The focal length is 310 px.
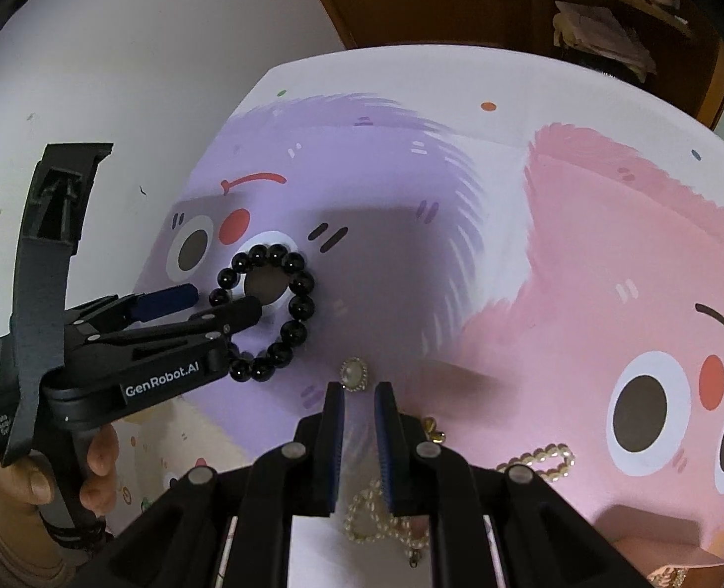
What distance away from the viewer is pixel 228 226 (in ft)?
0.77

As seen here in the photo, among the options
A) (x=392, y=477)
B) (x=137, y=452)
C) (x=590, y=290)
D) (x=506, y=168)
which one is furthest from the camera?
(x=137, y=452)

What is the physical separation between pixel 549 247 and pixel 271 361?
17.3 cm

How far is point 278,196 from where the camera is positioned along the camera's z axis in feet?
0.74

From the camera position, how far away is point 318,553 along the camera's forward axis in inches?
5.08

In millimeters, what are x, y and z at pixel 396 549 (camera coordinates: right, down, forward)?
(19, 135, 119)

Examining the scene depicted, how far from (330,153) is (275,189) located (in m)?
0.05

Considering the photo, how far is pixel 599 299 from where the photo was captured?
0.13m

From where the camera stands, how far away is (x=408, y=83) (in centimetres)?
22.7

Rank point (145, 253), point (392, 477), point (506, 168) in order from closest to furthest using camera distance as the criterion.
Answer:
point (392, 477)
point (506, 168)
point (145, 253)

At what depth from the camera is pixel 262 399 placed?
17.3 centimetres

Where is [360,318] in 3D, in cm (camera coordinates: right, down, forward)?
(-0.1, 1.4, 17.0)

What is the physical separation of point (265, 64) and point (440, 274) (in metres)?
1.08

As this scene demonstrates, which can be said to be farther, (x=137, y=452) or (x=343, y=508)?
(x=137, y=452)

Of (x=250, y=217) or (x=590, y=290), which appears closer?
(x=590, y=290)

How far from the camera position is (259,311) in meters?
0.19

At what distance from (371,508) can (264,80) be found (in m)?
0.47

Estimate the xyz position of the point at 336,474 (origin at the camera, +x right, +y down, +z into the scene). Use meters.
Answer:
(-0.007, 0.051, 0.075)

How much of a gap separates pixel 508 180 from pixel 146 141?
2.678 feet

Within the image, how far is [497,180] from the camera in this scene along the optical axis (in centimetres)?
17.0

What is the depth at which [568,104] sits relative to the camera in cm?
17.0

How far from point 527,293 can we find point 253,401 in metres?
0.17

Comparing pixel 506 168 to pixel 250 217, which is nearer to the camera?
pixel 506 168
